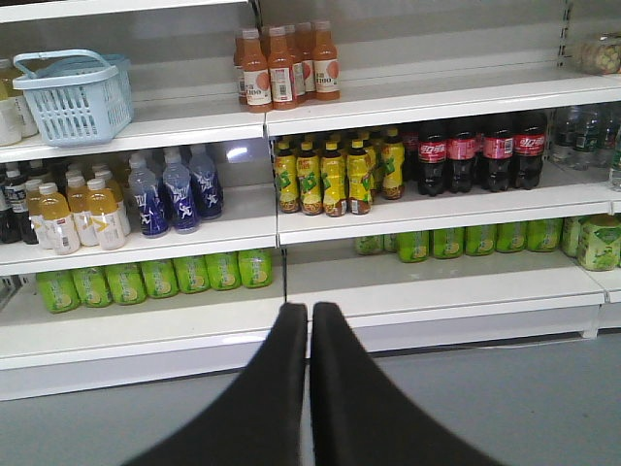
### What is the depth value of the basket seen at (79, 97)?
About 103.3 centimeters.

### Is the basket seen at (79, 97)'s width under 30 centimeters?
Yes.

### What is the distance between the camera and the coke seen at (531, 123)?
About 130.3 centimeters.

